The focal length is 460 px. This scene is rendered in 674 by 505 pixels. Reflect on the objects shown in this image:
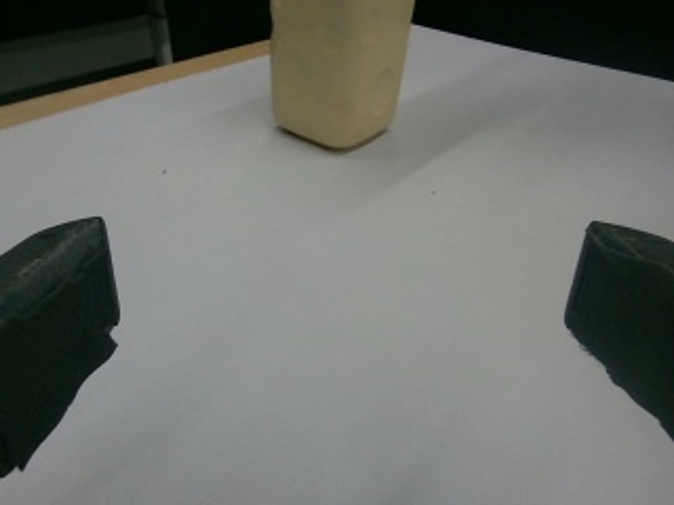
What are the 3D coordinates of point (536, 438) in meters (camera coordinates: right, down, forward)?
(0.077, 0.072, 0.181)

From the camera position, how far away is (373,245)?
0.27 m

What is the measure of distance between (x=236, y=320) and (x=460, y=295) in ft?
0.38

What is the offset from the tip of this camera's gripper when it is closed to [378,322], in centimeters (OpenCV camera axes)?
(1.7, 2.6, 10.7)

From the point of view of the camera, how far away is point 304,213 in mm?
286

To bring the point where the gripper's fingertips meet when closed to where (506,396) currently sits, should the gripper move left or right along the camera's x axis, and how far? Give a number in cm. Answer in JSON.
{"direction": "right", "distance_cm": 6.8}

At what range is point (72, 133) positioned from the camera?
0.34 m

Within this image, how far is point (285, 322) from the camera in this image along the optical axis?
215 millimetres

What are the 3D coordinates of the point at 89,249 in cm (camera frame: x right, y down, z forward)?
(-3.8, 0.0, 6.8)

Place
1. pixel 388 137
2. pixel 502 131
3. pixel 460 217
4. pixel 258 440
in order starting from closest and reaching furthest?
pixel 258 440, pixel 460 217, pixel 388 137, pixel 502 131

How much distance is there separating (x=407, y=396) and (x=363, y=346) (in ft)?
0.10

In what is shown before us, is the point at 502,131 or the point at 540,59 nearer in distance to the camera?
the point at 502,131

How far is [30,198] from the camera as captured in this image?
0.901ft

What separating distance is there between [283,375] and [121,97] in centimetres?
34.0

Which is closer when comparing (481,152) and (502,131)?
(481,152)

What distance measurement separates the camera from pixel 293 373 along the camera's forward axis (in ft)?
0.64

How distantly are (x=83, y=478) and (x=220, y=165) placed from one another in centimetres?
22.3

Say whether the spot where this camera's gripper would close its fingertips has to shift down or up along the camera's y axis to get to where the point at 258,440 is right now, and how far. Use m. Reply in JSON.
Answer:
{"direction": "down", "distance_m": 0.063}

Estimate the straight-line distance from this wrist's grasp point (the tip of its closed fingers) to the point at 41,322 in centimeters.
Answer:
7.0

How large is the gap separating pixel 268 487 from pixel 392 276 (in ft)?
0.41

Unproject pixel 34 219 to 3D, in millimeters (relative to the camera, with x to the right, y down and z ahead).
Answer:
(-179, -19, 259)

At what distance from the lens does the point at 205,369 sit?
19.1 cm

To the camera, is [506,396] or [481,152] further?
[481,152]

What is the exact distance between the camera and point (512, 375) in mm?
204

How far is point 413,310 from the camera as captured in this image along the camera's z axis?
229mm

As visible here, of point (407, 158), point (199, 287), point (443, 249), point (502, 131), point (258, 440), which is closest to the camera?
point (258, 440)

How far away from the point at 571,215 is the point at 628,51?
1.369 ft
